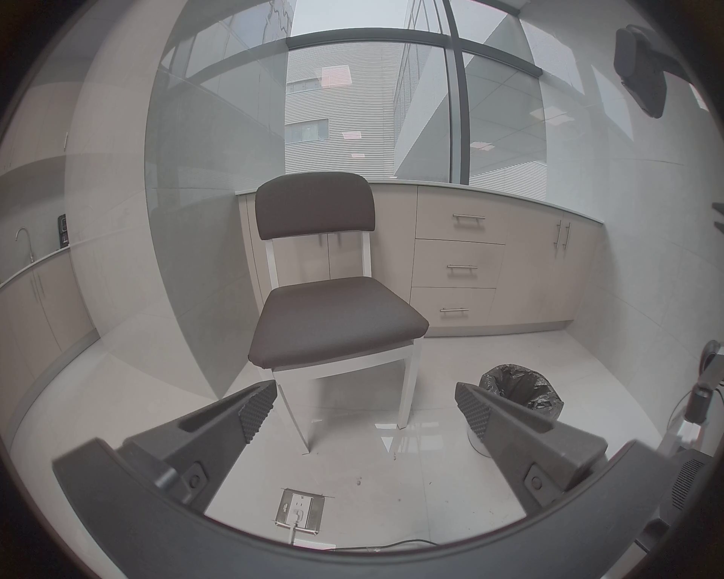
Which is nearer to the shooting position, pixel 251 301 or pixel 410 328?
pixel 410 328

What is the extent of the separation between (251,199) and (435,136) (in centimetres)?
120.4

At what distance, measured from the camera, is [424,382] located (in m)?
0.777

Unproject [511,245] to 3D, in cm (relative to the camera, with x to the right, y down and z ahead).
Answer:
(71.3, -21.0, 77.1)

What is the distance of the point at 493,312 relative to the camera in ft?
3.013

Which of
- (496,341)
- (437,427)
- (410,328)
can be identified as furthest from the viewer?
(496,341)

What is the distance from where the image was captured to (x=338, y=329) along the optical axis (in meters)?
0.376

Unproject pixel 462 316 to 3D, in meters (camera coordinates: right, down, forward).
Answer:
(0.527, 0.138, 0.941)

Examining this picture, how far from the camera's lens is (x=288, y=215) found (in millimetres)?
558

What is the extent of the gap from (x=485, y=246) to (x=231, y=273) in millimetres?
1144

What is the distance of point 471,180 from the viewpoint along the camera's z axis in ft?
3.528

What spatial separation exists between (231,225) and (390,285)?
2.523ft

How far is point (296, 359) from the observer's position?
320 millimetres

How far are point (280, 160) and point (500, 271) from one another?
4.846 ft

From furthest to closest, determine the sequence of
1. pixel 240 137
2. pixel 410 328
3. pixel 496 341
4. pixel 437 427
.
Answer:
pixel 496 341, pixel 240 137, pixel 437 427, pixel 410 328

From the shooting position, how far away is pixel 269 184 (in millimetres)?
520

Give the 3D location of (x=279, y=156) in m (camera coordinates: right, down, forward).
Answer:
(-0.541, -0.886, 1.077)

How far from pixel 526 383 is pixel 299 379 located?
2.185ft

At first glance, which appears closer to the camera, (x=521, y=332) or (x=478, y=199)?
(x=478, y=199)

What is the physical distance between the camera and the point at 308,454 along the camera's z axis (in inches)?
19.42

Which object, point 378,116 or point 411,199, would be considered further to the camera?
point 378,116

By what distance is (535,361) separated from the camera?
789 millimetres

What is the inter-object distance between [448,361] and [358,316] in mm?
702
